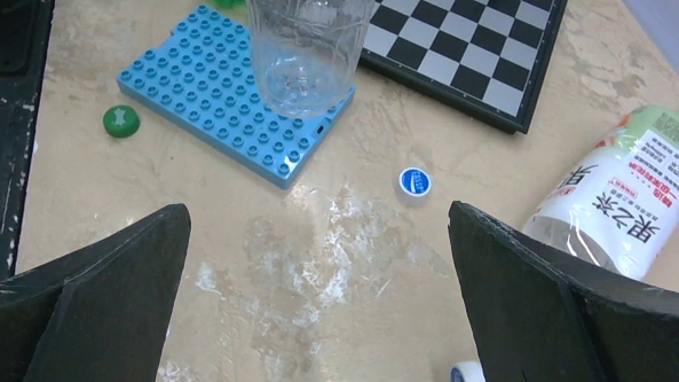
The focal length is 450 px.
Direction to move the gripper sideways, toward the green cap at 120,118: left.
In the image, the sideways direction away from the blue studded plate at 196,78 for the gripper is right.
